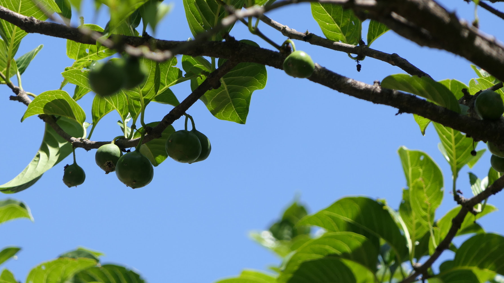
Operator: Quick check: how far is point column 384, row 93 from the broad green leaf at column 361, row 222? Reply in plain English.
Robot: Straight-line distance, point column 384, row 93 to the broad green leaf at column 361, row 222: 4.4 inches.
Operator: What is the distance between point column 424, row 6 and point column 492, row 104, measured point to point? Use a full sentence.
Robot: Point column 492, row 104 lies at a distance from point column 424, row 6 of about 6.3 inches.
Operator: How far back from the lens is point column 492, row 104? Use a full sentence.
Robot: Point column 492, row 104 is at a depth of 20.7 inches.
Operator: What depth would a depth sensor at the camera report for the broad green leaf at column 361, row 222? Use a full sentence.
Robot: The range from the camera to the broad green leaf at column 361, row 222 is 20.1 inches.
Operator: Camera distance of point column 424, row 6? Use a full sentence.
Robot: Point column 424, row 6 appears at a camera distance of 16.4 inches.
Operator: Depth estimate for point column 384, row 93, please. Use a full sentence.
Robot: From the lens, point column 384, row 93 is about 21.0 inches away.
Operator: Depth estimate for point column 422, row 37, please. Use a full sentence.
Robot: The range from the camera to point column 422, row 37 is 16.9 inches.
